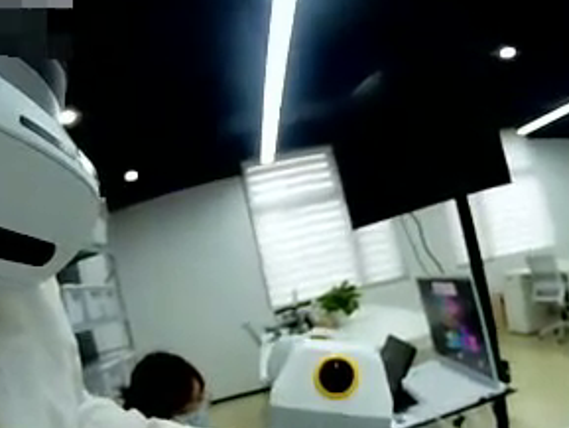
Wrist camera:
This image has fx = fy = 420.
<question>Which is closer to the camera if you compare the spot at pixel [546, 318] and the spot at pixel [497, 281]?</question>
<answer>It looks like the spot at pixel [546, 318] is nearer.</answer>
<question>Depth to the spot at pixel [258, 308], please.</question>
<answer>Approximately 14.6 ft.</answer>
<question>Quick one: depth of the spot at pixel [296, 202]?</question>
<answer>15.6 ft, roughly.</answer>
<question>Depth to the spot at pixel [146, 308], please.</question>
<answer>The depth is 14.3 ft.</answer>
